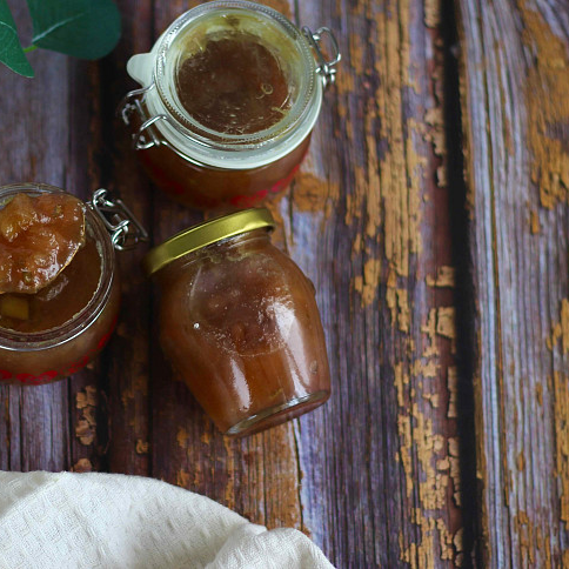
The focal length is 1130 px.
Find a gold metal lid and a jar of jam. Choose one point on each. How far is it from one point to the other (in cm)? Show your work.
Gold metal lid: pixel (206, 236), depth ≈ 46.4 cm
Jar of jam: pixel (239, 323), depth ≈ 47.2 cm
Offset across the image ≈ 3.9 cm
Depth offset = 47.2 - 46.4 = 0.8 cm
Straight-line distance = √(offset across the image² + depth offset²) = √(3.9² + 0.8²) = 4.0 cm
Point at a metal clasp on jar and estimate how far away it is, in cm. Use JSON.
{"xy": [147, 122], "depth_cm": 47.1}
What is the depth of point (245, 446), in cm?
51.7
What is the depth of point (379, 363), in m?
0.53
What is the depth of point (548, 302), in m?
0.53
